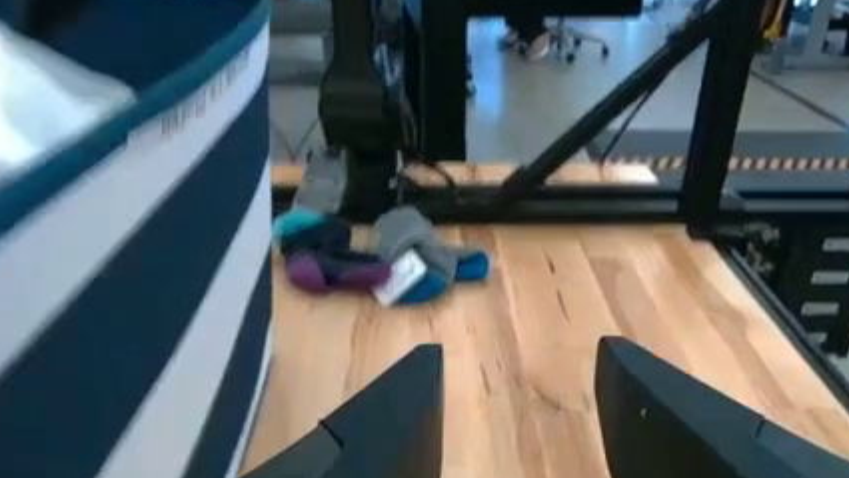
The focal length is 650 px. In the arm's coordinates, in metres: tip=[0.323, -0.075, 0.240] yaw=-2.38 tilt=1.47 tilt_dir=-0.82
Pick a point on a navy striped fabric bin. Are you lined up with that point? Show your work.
Navy striped fabric bin: pixel (46, 351)
Going straight down, the gripper lands: below the picture
Gap right in the picture ≈ -0.116 m
Gap up in the picture ≈ 0.047 m
Picture right, in the arm's axes = (cos(yaw), sin(yaw)) = (cos(-2.38), sin(-2.38)) = (-0.724, -0.690)
Picture up, in the arm's axes = (-sin(yaw), cos(yaw)) = (0.690, -0.724)
Move = gap right × picture right + gap up × picture up = -0.116 × (-0.724, -0.690) + 0.047 × (0.690, -0.724) = (0.116, 0.046) m
New position = tip + move = (0.323, -0.075) + (0.116, 0.046) = (0.439, -0.029) m
Distance to move = √(0.116² + 0.046²) = 0.125 m
Lined up (within 0.02 m)? 0.125 ≥ 0.02, so no
